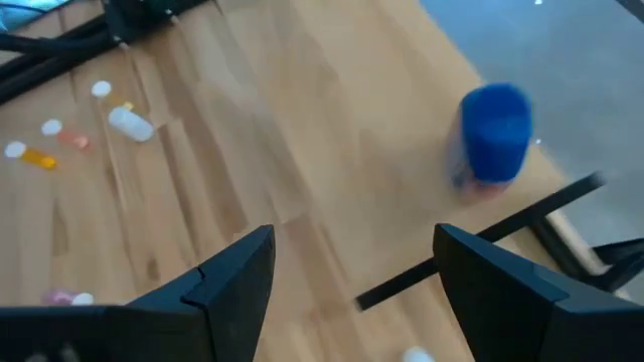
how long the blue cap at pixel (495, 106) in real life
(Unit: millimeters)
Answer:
~63 mm.
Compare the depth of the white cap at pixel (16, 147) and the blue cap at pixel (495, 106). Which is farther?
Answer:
The white cap.
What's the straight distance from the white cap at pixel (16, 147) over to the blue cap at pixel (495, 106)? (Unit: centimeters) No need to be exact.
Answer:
~66 cm.
